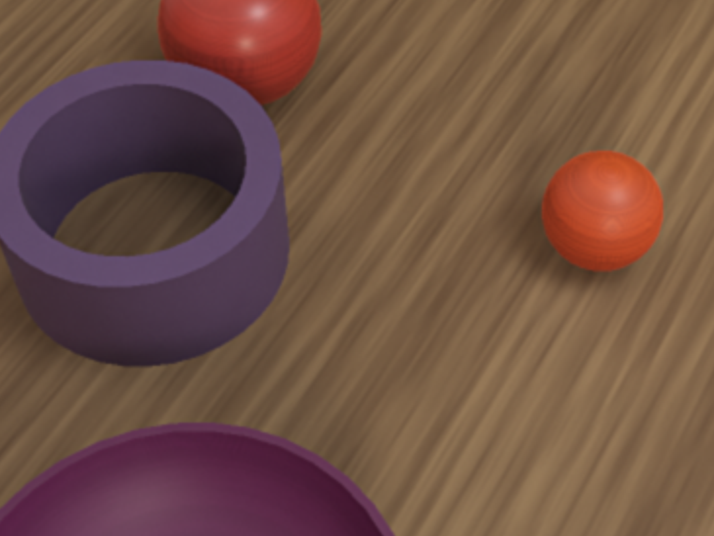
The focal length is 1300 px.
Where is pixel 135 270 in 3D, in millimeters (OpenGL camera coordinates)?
(-70, -1, -413)

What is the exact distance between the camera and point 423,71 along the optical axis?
1.736 ft

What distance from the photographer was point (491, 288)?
46.5 centimetres

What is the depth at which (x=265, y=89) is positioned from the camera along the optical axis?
19.29 inches

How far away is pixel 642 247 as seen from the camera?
1.463 feet

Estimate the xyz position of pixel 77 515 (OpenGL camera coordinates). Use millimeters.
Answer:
(-85, -75, -395)

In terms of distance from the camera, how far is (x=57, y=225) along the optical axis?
0.483 meters

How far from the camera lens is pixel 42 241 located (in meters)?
0.420

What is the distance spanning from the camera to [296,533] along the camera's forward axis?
1.303 feet

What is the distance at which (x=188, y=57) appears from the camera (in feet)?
1.585

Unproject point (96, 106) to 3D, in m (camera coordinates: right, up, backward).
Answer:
(-0.092, 0.057, -0.464)

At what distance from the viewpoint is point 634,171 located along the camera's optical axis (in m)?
0.443
